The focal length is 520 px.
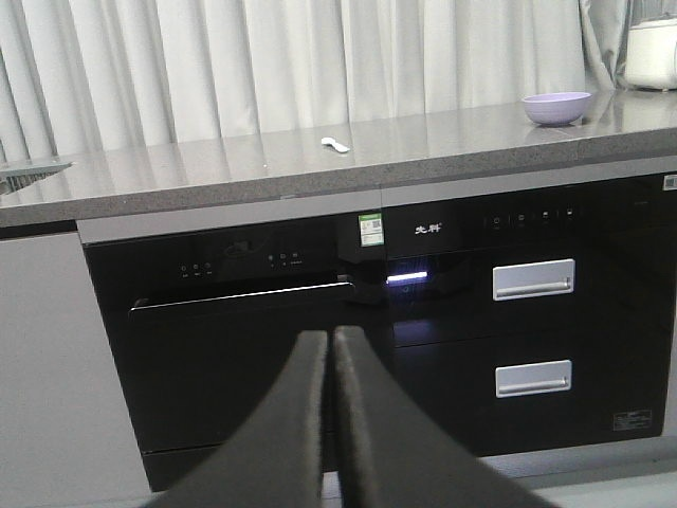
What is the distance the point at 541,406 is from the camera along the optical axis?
1.17 metres

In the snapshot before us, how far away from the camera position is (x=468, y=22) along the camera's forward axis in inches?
59.64

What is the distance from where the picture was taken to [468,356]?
112.5 cm

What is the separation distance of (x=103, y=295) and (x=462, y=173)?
0.73 m

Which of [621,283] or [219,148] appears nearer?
[621,283]

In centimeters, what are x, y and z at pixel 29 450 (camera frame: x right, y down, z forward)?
(-64.5, 47.4, 115.6)

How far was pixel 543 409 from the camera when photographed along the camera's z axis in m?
1.17

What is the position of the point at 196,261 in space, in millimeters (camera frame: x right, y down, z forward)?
(-250, 57, 1018)

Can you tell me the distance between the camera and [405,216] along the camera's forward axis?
3.351ft

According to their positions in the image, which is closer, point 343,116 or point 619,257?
point 619,257

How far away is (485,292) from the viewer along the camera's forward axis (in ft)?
3.53

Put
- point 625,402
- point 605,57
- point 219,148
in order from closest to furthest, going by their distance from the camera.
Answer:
point 625,402 < point 219,148 < point 605,57

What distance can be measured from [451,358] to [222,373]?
19.00 inches

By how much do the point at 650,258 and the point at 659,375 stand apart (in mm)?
281

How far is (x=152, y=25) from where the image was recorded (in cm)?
151.9

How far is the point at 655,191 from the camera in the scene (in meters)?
1.01

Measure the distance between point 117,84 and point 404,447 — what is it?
5.550 ft

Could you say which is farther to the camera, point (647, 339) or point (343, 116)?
point (343, 116)

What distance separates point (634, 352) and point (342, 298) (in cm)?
63.7

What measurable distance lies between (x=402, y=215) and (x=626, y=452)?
0.79 meters

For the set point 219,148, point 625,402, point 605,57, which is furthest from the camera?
point 605,57

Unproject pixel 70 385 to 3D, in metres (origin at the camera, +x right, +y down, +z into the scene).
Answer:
(-0.528, 0.317, 1.101)

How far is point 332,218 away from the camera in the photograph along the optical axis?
3.331 ft
